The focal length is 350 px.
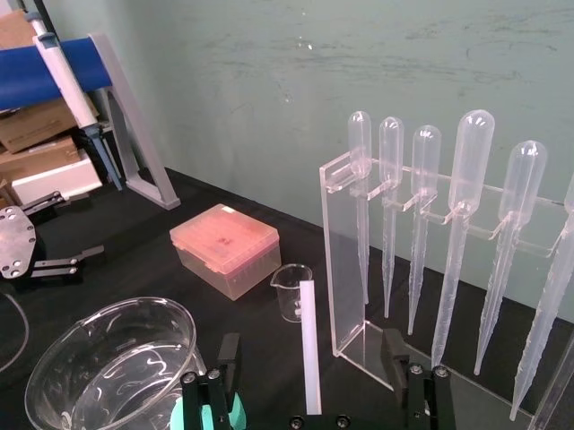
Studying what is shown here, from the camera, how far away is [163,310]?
24.5 centimetres

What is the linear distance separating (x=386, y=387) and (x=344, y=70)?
1.850ft

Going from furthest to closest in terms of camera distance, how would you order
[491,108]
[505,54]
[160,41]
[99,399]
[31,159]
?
[31,159]
[160,41]
[491,108]
[505,54]
[99,399]

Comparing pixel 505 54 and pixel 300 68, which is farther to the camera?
pixel 300 68

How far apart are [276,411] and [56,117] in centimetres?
168.3

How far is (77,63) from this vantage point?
497 mm

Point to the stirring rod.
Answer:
(309, 350)

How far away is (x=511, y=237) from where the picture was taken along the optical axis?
16.9 centimetres

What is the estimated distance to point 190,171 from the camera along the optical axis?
4.316ft

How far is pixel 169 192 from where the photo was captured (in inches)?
23.77

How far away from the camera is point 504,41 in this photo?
47.5cm

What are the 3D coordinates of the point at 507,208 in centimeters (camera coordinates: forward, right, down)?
(16.4, 10.1, -0.6)

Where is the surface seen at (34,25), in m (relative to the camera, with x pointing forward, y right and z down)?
(0.442, -0.323, -0.247)

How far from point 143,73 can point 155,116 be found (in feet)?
0.501

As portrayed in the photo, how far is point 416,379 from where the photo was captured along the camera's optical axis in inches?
5.80

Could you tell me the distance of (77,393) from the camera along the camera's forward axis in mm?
224

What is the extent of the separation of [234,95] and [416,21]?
20.28 inches

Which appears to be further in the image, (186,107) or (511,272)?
(186,107)
